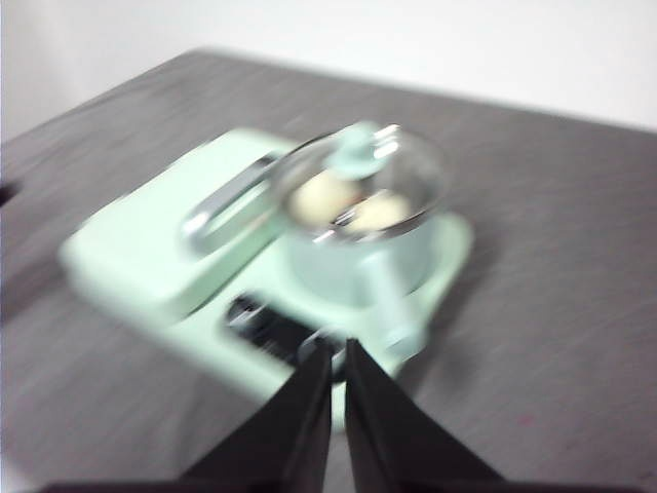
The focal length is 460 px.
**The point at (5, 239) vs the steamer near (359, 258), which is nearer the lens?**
steamer near (359, 258)

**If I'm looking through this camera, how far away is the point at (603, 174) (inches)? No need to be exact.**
24

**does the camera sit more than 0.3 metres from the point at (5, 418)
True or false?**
True

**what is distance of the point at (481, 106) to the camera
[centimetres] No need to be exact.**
77

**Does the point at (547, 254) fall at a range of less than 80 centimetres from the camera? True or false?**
True

